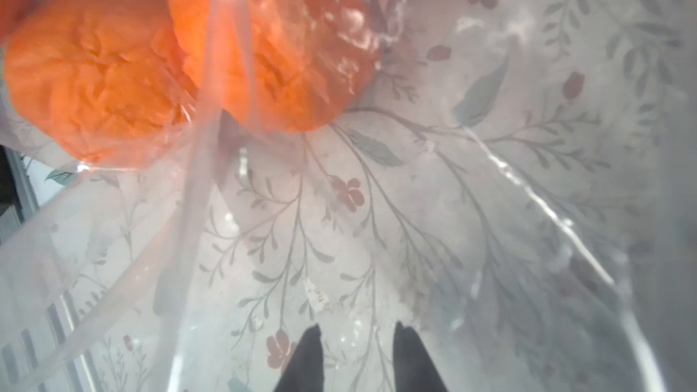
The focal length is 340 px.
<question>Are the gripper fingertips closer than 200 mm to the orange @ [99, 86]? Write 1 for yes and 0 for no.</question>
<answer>1</answer>
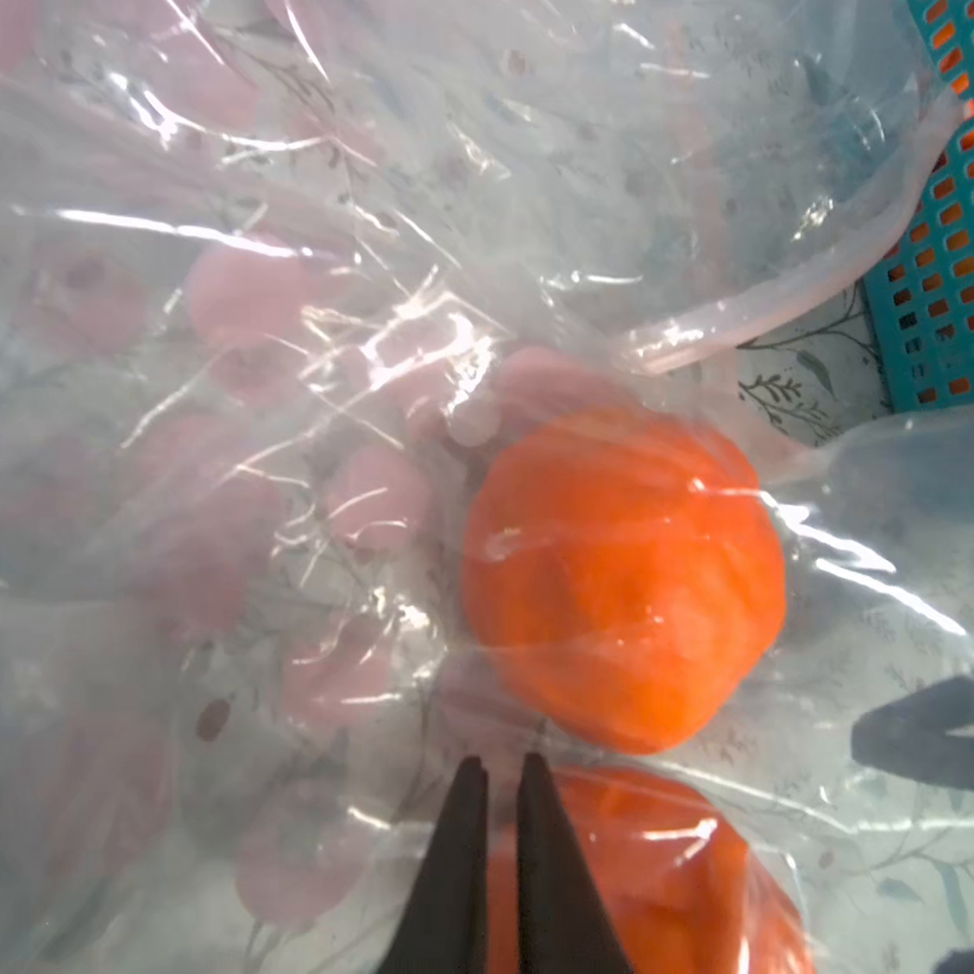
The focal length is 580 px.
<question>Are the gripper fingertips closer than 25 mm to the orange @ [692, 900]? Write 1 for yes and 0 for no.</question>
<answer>0</answer>
